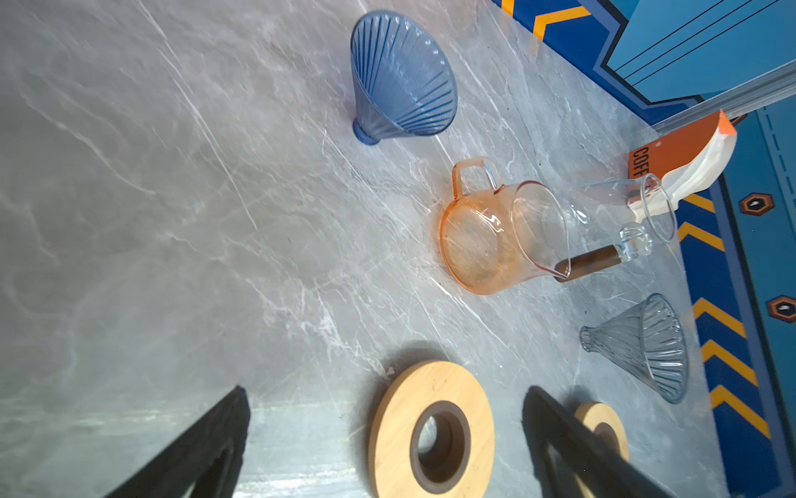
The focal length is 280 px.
Q: If this photo were rotated 180 degrees, would the blue dripper located at (391, 56) end up to the left or right of the wooden handle located at (598, 260)?
A: Right.
Q: Suppose a calibration error shifted a marker from the blue dripper located at (391, 56) to the wooden handle located at (598, 260). In which direction is the shift, right or left?
A: Right.
Q: If the picture were mirrored top-to-bottom, would the blue dripper located at (391, 56) then sit nearer the bottom edge than the wooden handle located at (598, 260)?
A: Yes.
